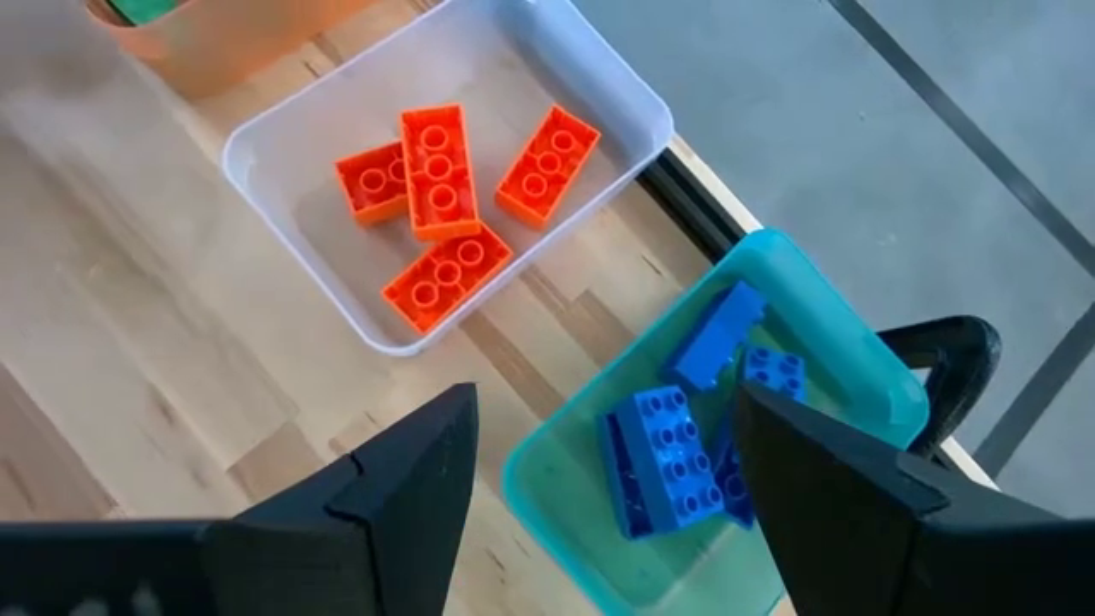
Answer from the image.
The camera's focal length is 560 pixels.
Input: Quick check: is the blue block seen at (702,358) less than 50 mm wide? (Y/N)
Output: Y
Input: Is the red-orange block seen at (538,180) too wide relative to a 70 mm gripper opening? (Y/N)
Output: N
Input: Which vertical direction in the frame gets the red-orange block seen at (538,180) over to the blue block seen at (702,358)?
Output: down
